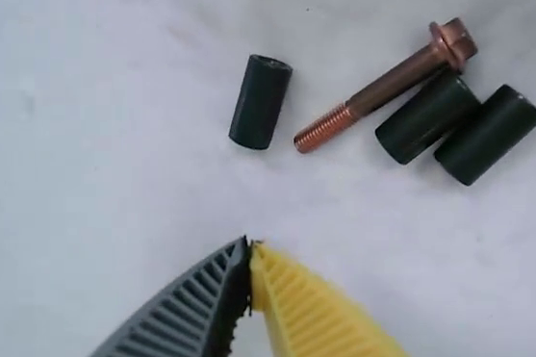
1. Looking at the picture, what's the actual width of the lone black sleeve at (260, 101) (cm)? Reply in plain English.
Close to 1.8 centimeters.
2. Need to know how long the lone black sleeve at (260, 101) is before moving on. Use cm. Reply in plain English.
Best guess, 3.7 centimeters.
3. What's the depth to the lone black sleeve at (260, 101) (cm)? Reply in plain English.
Roughly 17.3 centimeters.
